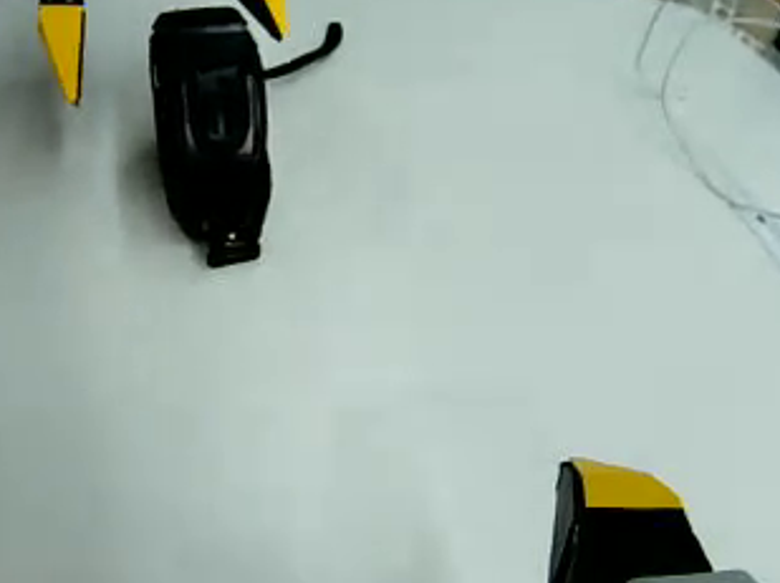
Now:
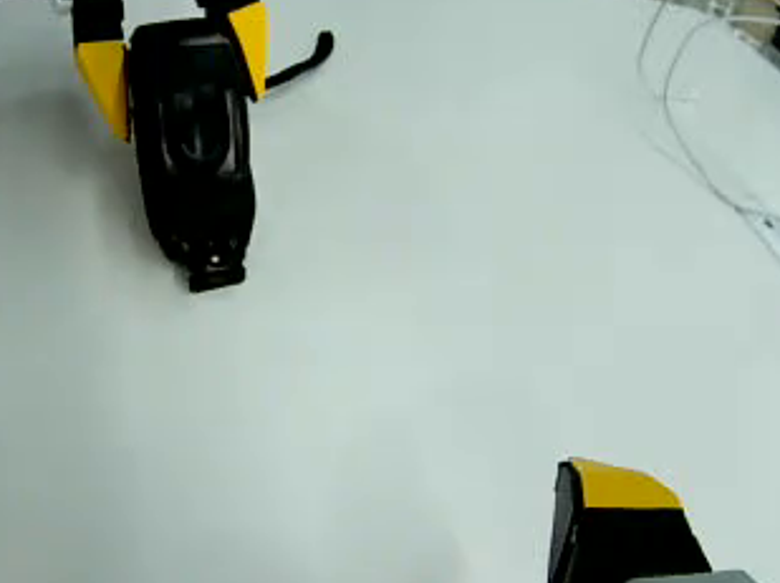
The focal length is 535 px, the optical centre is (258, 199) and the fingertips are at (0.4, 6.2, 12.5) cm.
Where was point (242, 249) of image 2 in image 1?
[257, 227]
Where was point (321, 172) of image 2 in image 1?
[331, 160]
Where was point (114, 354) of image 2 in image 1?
[130, 330]
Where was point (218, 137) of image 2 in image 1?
[238, 120]
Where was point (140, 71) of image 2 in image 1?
[165, 54]
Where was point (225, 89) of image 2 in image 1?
[247, 74]
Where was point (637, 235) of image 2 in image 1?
[633, 227]
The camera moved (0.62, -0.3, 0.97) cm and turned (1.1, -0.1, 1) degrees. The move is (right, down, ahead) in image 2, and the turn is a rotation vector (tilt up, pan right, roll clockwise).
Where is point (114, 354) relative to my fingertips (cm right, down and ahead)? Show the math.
Match in image 1: (130, 330)
Lens distortion: too large to triangulate
Depth ≈ 19.4 cm
Right of the camera ≈ -5.5 cm
Down from the camera ≈ 5.9 cm
Offset = (right, down, depth) - fingertips = (-5.5, 5.9, 19.4) - (0.4, 6.2, 12.5) = (-5.9, -0.3, 6.9) cm
Would closing now pinch that exact spot? no
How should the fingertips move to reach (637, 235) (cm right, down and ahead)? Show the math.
Match in image 1: (633, 227)
Lens distortion: too large to triangulate
Depth ≈ 23.7 cm
Right of the camera ≈ 20.5 cm
Down from the camera ≈ 1.9 cm
Offset = (right, down, depth) - fingertips = (20.5, 1.9, 23.7) - (0.4, 6.2, 12.5) = (20.1, -4.3, 11.2) cm
Would closing now pinch that exact spot? no
